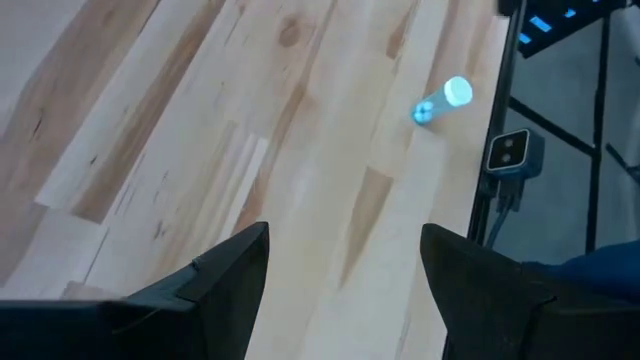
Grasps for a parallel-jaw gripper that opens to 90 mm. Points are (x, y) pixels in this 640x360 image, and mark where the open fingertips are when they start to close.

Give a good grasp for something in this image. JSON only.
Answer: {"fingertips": [[427, 81], [451, 124]]}

